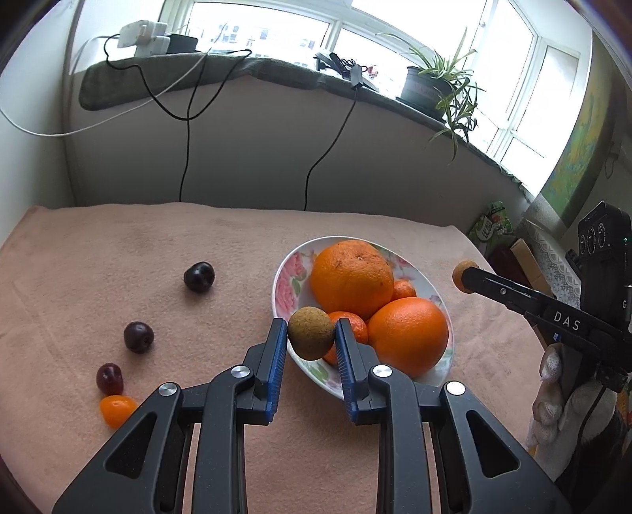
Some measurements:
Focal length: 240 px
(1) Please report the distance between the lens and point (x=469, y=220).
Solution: 0.732 meters.
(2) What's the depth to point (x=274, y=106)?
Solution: 0.335 meters.
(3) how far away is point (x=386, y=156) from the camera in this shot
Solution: 0.466 meters.
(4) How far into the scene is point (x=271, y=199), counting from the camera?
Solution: 0.459 meters.
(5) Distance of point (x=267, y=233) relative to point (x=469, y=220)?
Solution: 0.778 meters.
